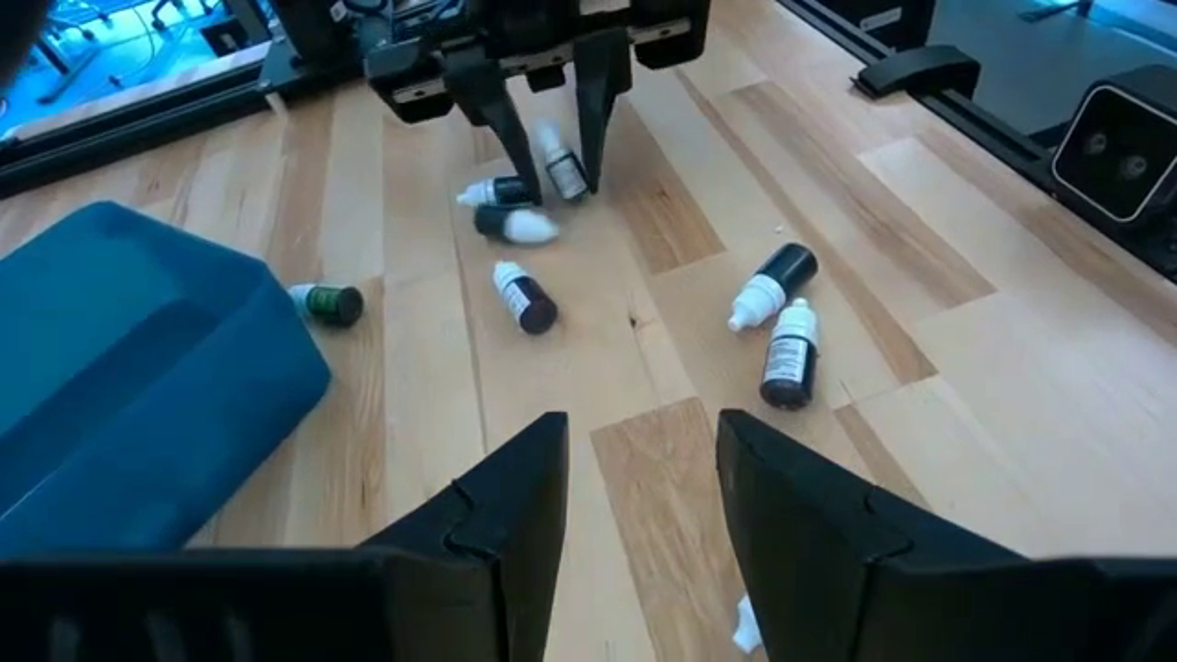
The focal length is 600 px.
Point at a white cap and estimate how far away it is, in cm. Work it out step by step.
Position in the image: (758, 302)
Endpoints: (731, 327), (776, 282)
Apparent size = √((776 - 731)² + (327 - 282)²) = 64 px
Actual size ≈ 2.7 cm
Distance = focal length × actual size / apparent size = 600 × 2.7 / 64 = 25.3 cm
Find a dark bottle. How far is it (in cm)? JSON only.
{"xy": [534, 309], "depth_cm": 27.1}
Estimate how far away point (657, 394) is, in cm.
24.6
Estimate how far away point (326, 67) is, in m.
0.515
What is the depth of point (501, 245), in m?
0.332
